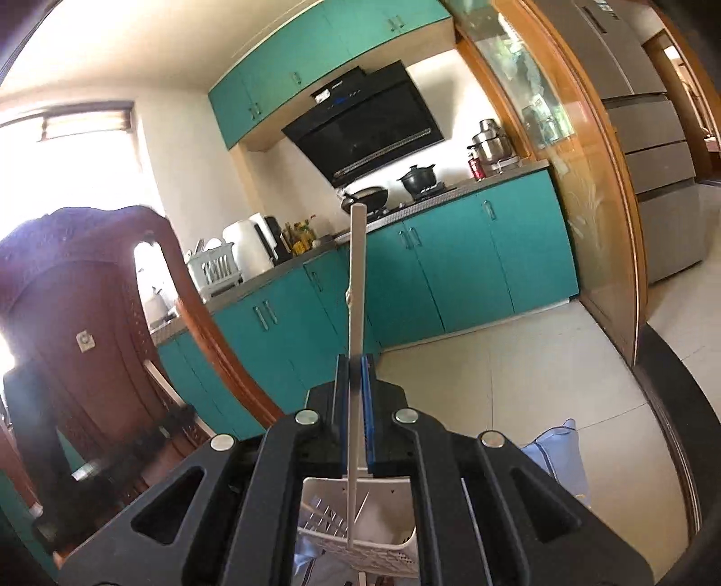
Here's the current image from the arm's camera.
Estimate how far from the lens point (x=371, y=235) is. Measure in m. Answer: 1.51 m
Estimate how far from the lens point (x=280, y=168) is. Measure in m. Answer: 2.08 m
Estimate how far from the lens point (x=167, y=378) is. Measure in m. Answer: 0.28 m
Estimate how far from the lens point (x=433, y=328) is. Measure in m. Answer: 1.58 m
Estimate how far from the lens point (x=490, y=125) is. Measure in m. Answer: 1.32 m
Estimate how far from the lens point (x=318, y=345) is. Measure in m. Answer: 1.22 m
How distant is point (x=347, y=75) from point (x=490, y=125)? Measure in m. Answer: 0.95 m
